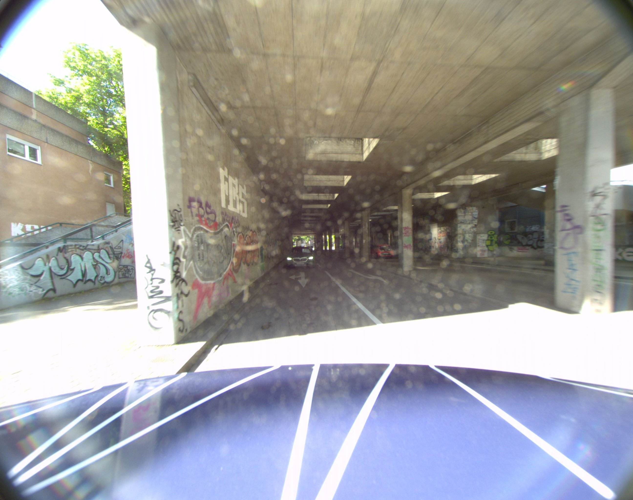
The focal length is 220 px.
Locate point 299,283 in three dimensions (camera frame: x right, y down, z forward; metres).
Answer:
(-0.82, 1.39, 10.10)

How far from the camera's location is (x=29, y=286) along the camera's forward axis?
239 inches

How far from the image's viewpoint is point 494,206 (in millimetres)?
18759

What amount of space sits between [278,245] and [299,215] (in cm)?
522

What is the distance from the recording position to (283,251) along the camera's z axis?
2660cm

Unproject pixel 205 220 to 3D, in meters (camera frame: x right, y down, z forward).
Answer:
(-2.46, -0.69, 4.88)

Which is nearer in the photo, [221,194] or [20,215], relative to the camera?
[221,194]

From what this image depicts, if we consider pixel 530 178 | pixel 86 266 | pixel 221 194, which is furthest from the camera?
pixel 530 178

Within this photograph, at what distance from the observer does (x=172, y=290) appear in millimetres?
3567

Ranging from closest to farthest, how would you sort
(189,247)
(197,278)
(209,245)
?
(189,247), (197,278), (209,245)

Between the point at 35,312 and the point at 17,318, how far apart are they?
48 centimetres

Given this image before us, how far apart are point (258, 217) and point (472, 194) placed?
1473 centimetres

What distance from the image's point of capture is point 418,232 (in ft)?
82.8

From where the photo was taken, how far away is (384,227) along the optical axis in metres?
35.7

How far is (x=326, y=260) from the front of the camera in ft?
79.2

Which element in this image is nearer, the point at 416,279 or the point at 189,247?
the point at 189,247

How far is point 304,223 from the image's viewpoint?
36116 mm

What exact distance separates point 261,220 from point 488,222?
18.7 metres

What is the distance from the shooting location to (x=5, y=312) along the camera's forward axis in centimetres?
556

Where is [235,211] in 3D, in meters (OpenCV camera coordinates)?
(-2.66, -1.33, 7.18)

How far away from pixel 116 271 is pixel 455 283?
13.2 m

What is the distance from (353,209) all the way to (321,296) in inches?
556

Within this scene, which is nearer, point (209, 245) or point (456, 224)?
point (209, 245)
